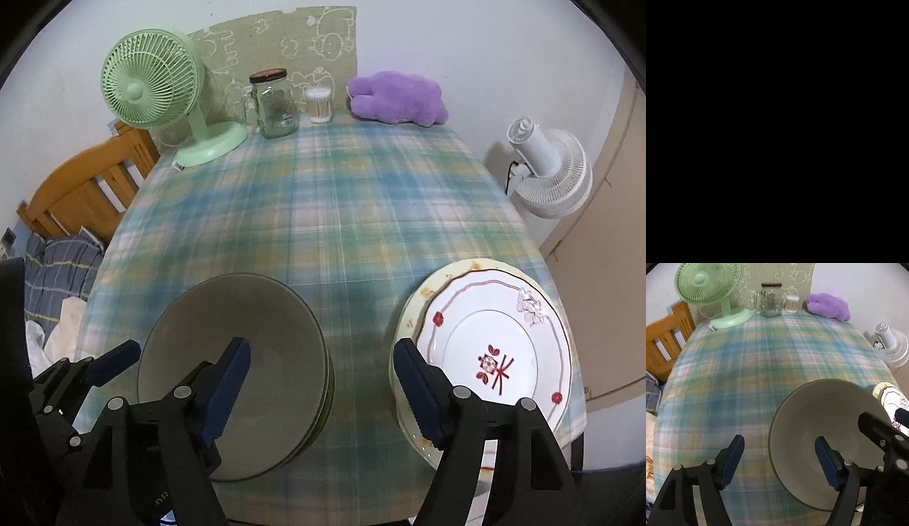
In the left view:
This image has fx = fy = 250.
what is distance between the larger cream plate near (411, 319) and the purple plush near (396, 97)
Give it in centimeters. 46.3
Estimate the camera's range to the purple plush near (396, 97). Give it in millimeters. 398
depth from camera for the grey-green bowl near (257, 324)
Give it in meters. 0.139
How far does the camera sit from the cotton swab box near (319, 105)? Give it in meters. 0.425
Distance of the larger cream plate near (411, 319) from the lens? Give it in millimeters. 187
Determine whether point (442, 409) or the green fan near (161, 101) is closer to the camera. point (442, 409)
